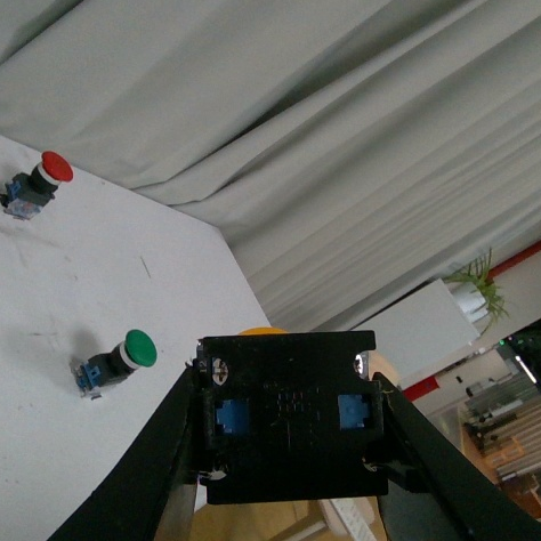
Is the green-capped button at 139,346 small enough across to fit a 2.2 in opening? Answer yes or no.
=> Yes.
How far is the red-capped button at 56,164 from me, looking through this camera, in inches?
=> Its depth is about 18.6 in.
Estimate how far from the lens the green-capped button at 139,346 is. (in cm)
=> I'd say 43.0 cm.
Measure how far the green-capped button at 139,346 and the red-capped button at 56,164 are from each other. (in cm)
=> Just about 21.1 cm.
